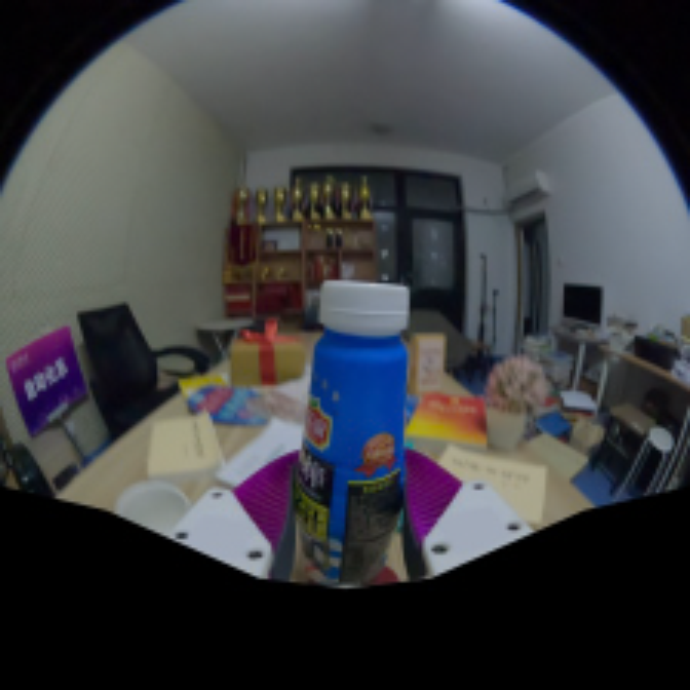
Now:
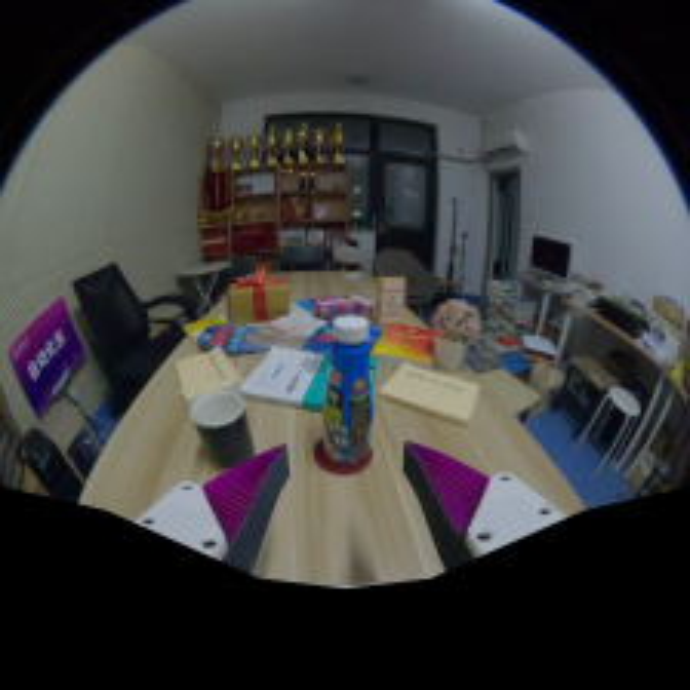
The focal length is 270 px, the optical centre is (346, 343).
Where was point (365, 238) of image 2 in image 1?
hidden
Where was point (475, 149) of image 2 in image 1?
[500, 199]
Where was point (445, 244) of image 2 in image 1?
[475, 304]
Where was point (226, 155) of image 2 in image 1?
[252, 208]
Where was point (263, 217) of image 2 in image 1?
[288, 275]
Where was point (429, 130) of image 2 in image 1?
[454, 183]
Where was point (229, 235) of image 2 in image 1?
[253, 292]
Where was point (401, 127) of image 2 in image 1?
[426, 180]
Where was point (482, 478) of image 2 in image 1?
on the gripper
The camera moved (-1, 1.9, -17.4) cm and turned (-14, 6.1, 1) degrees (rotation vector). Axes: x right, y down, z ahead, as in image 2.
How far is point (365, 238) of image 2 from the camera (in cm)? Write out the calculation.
In image 1: hidden, so can't triangulate
Estimated depth ~ 340.8 cm
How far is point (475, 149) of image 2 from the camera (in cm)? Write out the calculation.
In image 1: (500, 199)
Lens distortion: too large to triangulate
Estimated depth ~ 295.8 cm
